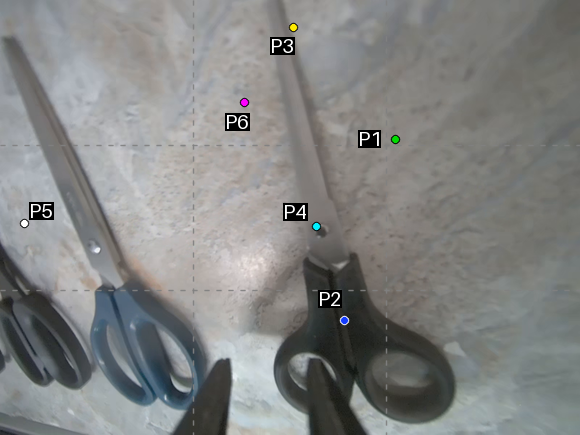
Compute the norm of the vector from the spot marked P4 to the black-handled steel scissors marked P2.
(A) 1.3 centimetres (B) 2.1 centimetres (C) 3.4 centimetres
(C) 3.4 centimetres
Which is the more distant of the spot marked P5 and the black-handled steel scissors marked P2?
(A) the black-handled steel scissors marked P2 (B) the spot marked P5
(B) the spot marked P5
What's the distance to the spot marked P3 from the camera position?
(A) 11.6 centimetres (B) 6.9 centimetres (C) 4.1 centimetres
(B) 6.9 centimetres
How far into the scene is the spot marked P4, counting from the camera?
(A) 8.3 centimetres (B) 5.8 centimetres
(A) 8.3 centimetres
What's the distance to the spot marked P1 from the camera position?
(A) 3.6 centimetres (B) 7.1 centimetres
(B) 7.1 centimetres
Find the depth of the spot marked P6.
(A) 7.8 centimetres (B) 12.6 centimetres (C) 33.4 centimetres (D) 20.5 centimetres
(A) 7.8 centimetres
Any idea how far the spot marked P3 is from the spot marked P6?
2.3 centimetres.
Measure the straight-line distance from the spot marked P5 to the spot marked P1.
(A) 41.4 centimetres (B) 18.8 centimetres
(B) 18.8 centimetres
